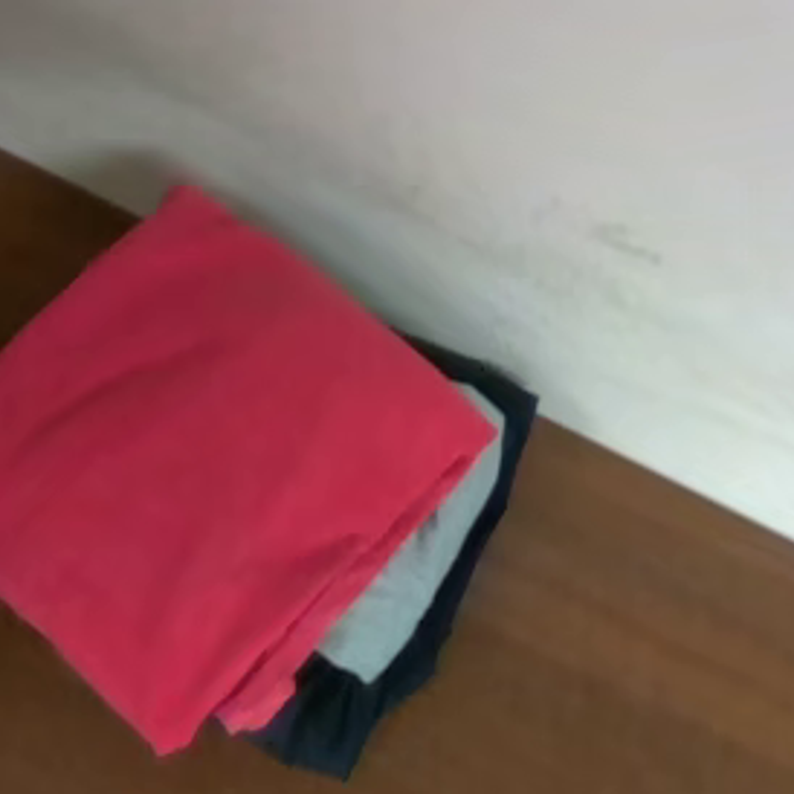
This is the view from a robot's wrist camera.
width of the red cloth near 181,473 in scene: 0.199 m.
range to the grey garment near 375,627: 0.470 m.
